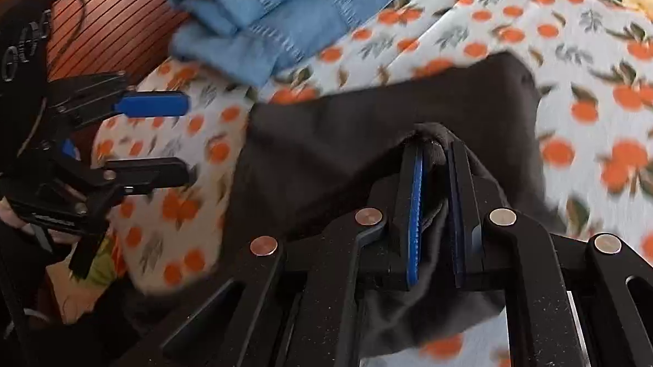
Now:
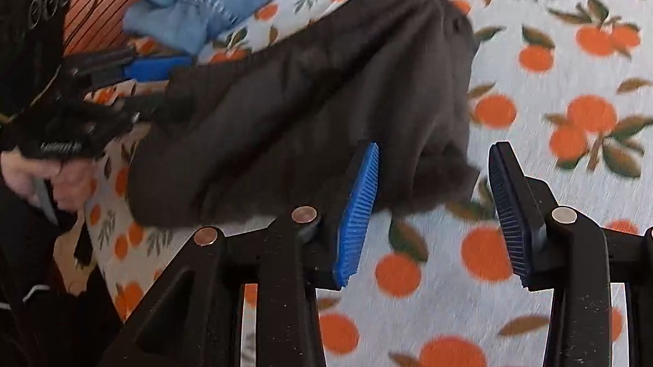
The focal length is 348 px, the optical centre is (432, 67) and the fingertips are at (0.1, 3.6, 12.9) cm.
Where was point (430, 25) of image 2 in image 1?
[504, 80]
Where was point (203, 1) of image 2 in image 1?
[272, 36]
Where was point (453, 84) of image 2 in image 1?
[528, 128]
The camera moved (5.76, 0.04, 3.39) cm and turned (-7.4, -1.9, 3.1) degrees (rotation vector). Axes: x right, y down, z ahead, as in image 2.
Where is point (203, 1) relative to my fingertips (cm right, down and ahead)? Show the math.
Match in image 1: (272, 36)
Lens distortion: too large to triangulate
Estimated depth ≈ 22.8 cm
Right of the camera ≈ -18.1 cm
Down from the camera ≈ -5.3 cm
From the fingertips = (right, down, depth) − fingertips = (-18.1, -5.3, 22.8) − (0.1, 3.6, 12.9) = (-18.2, -8.9, 9.9) cm
Between the fingers? no
